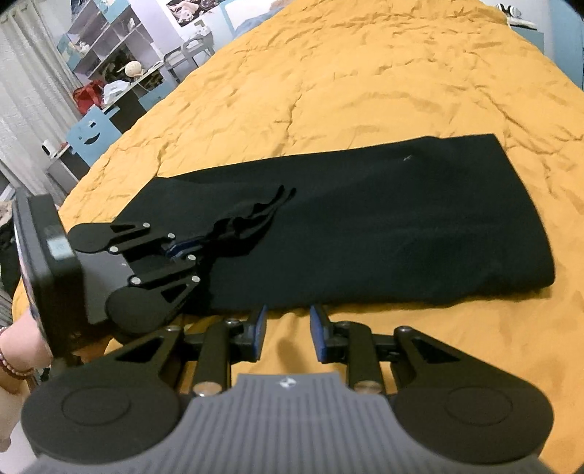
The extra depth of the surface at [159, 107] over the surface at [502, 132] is 632 mm.
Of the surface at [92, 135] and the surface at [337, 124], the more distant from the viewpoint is the surface at [92, 135].
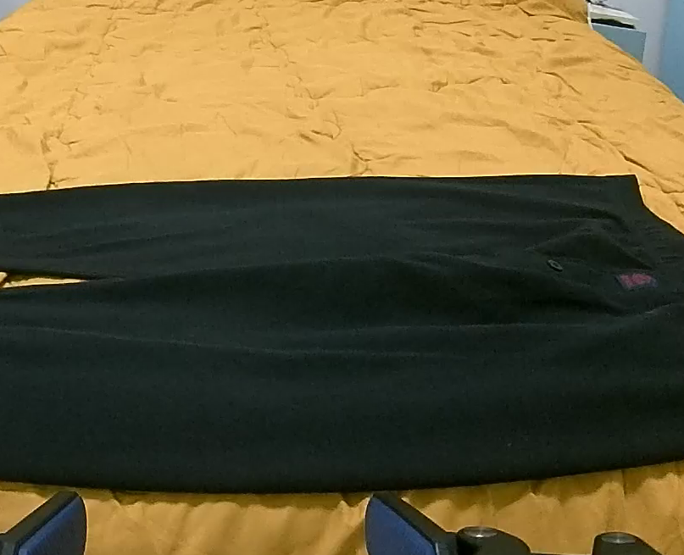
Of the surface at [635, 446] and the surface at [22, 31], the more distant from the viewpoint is the surface at [22, 31].
